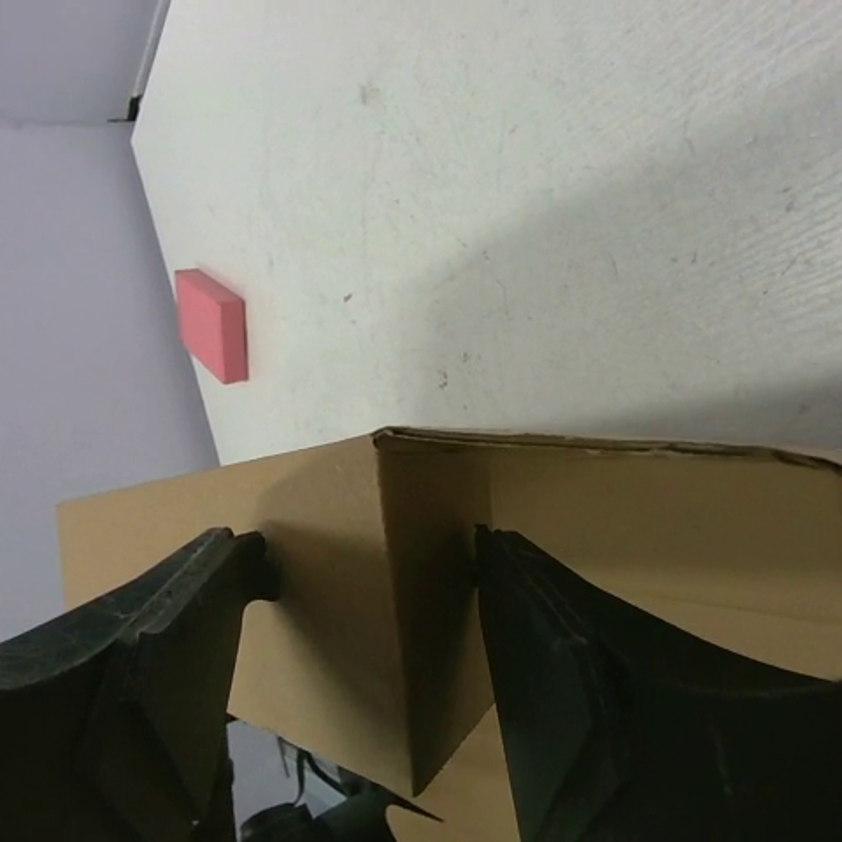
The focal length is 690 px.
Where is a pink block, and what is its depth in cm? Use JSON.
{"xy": [211, 311], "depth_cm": 64.8}
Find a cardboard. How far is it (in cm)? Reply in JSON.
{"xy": [760, 548], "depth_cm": 24.4}
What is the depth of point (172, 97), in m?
0.686
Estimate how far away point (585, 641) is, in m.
0.080
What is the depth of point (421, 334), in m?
0.404
